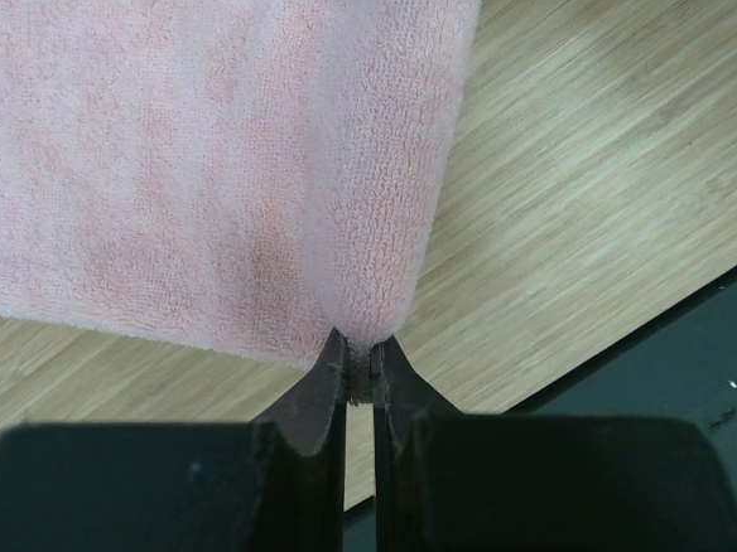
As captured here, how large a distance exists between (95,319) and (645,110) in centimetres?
21.5

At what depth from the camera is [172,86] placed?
16.6cm

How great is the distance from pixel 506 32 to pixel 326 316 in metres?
0.119

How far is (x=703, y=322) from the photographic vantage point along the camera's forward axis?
188mm

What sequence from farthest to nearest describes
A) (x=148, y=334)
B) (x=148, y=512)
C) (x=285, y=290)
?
(x=148, y=334), (x=285, y=290), (x=148, y=512)

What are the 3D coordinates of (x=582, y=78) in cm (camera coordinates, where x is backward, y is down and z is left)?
(-17.6, -7.1, -7.7)

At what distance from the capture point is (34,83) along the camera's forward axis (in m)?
0.169

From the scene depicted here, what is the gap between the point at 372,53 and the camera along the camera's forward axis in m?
0.139

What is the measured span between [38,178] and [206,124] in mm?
64

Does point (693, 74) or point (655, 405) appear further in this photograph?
point (655, 405)

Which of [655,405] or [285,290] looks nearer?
[285,290]

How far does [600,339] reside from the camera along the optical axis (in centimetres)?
19.3

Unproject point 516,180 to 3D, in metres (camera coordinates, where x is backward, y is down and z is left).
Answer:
(-0.184, -0.035, -0.055)

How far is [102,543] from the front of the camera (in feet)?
0.095

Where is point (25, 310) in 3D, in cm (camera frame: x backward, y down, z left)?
(-18.5, 1.3, 12.8)

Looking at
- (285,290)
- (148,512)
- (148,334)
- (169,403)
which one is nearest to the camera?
(148,512)

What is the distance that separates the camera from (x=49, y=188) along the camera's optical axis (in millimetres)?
174

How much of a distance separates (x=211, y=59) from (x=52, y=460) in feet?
0.520

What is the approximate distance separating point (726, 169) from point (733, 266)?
3.7 centimetres

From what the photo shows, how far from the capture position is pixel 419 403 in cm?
8.9

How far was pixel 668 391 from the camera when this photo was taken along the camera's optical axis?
193mm

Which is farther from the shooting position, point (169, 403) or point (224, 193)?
point (169, 403)

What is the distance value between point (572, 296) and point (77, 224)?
0.605 feet
